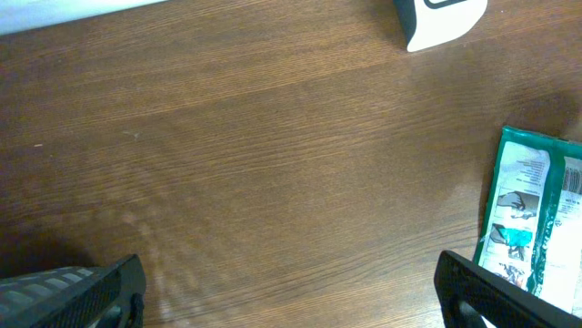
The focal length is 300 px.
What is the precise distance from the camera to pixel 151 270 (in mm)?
378

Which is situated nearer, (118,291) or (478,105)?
(118,291)

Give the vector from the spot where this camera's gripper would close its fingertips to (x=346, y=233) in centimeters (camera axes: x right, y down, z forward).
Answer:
(7.2, 5.7, 29.3)

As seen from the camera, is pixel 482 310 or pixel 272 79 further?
pixel 272 79

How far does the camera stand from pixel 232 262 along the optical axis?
382mm

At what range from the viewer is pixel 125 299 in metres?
0.086

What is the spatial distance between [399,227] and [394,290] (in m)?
0.082

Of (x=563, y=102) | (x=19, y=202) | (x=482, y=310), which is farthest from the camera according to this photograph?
(x=563, y=102)

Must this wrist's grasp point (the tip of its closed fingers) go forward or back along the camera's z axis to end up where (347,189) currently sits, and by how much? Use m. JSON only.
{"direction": "forward", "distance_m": 0.296}

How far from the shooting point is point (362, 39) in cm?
40.5

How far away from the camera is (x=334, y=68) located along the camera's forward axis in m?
0.401

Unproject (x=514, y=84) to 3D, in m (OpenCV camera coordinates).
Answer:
(0.309, -0.111, 0.407)

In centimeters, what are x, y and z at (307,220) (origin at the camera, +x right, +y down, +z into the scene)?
(2.1, 7.4, 38.8)

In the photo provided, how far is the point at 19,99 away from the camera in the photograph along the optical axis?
387 millimetres

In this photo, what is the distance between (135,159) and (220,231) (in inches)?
5.76

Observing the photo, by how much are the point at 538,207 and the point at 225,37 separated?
473mm

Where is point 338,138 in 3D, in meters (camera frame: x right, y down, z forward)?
(0.063, -0.035, 0.395)

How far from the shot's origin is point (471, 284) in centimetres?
7.7

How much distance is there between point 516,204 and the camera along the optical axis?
386 mm

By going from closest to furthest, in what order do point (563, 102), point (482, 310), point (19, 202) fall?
point (482, 310), point (19, 202), point (563, 102)

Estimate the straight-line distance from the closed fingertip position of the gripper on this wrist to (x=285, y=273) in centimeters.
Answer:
30.7

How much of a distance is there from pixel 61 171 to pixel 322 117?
351 millimetres

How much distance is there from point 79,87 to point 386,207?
440mm

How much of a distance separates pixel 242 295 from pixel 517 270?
36.0cm

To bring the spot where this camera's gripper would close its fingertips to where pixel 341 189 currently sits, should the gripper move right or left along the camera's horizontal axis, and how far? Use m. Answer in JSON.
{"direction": "right", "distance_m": 0.066}

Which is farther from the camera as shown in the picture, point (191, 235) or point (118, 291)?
point (191, 235)

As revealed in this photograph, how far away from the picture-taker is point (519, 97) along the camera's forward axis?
406 millimetres
